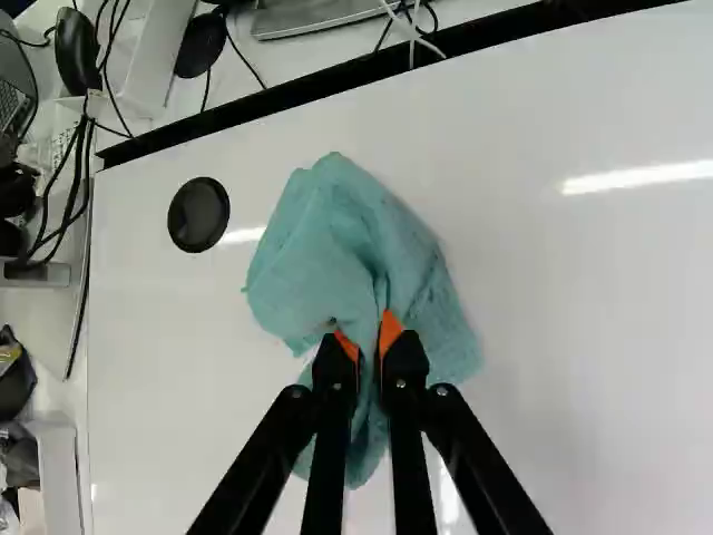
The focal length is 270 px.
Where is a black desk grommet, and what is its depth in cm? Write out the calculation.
Position in the image: (198, 215)
Edges: (198, 177), (198, 252)
Size in pixels = 252 - 177 = 75 px
Real size ~ 8.9 cm
Distance = focal length * real size / size in pixels = 270 * 8.9 / 75 = 32.0 cm
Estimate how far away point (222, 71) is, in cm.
30.9
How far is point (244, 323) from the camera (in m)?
0.277
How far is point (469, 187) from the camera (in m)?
0.230
